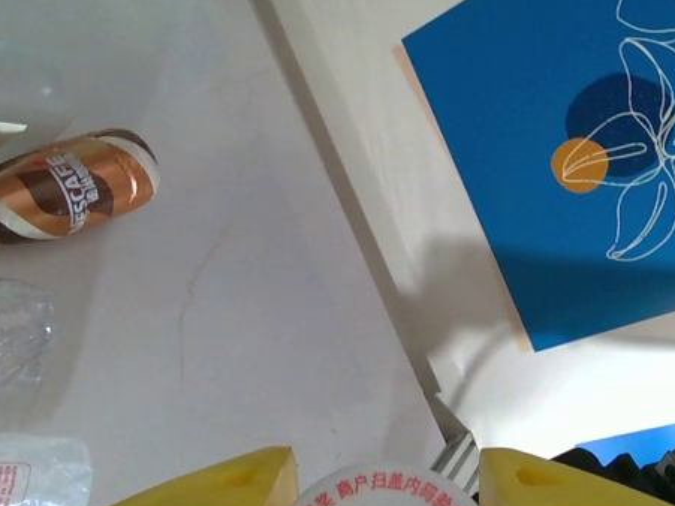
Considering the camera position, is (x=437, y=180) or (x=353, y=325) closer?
(x=353, y=325)

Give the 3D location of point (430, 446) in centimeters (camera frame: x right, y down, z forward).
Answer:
(10.9, 22.8, 68.2)

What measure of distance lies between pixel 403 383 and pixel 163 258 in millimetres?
335

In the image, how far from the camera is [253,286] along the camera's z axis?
21.46 inches

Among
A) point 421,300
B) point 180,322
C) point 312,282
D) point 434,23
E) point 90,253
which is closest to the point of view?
point 90,253

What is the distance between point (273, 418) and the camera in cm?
50.4

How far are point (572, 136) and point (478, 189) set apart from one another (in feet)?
0.406

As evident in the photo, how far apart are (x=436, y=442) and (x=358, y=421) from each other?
152 mm

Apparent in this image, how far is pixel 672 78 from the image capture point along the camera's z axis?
22.88 inches

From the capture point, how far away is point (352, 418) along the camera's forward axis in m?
0.588

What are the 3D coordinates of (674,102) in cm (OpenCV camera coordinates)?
(34.8, -15.6, 58.4)

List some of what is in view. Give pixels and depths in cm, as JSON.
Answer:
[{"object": "brown-labelled bottle", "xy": [41, 193], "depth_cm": 35.5}]

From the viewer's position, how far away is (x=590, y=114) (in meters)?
0.626

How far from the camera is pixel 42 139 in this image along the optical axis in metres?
0.389

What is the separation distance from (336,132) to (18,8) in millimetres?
411

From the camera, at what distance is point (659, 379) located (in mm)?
640

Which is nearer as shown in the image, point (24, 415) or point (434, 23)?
point (24, 415)

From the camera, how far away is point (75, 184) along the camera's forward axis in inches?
14.51
